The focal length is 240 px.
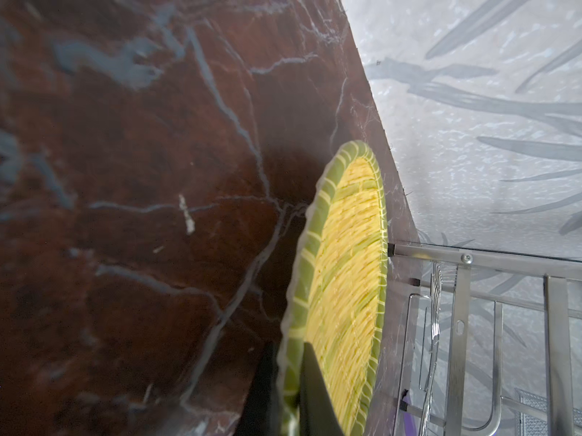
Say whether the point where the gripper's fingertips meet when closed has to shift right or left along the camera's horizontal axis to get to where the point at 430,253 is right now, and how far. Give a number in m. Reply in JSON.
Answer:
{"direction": "right", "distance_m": 0.152}

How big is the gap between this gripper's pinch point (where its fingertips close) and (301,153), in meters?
0.09

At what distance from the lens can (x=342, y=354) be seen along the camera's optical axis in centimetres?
15.8

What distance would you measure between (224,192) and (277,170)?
0.03 meters

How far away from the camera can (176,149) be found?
0.07m

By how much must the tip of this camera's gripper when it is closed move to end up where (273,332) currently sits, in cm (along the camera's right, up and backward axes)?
(-0.9, 0.0, -2.2)

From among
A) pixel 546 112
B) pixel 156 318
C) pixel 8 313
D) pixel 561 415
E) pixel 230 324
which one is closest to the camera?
pixel 8 313

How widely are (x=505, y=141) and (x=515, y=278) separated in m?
0.50

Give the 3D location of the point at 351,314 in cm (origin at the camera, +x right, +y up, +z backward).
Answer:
(4.2, -6.2, -16.7)

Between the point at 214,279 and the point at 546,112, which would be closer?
the point at 214,279

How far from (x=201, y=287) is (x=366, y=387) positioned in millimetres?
174

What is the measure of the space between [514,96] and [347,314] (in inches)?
10.11

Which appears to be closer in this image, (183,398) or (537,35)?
(183,398)

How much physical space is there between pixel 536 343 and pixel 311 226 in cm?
77.6

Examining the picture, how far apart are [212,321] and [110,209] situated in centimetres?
4.8

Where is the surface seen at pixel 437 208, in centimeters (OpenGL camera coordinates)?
(29.5, 1.8, -48.8)

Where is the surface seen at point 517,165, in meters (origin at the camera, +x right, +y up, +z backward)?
(0.301, 0.065, -0.321)

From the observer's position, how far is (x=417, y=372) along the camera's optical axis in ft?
2.10

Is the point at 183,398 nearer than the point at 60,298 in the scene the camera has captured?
No

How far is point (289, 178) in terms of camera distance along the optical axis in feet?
0.39

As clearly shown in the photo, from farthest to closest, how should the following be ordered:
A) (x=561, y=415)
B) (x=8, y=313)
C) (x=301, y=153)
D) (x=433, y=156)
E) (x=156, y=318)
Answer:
(x=433, y=156)
(x=561, y=415)
(x=301, y=153)
(x=156, y=318)
(x=8, y=313)

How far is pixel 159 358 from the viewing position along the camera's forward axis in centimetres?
7.4

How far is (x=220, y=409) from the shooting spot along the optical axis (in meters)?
0.09

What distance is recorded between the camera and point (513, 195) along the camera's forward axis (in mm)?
386

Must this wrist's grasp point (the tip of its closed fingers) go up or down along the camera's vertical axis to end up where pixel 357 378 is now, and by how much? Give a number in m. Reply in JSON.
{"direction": "down", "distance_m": 0.060}

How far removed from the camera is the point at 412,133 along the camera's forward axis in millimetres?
309

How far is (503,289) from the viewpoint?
613mm
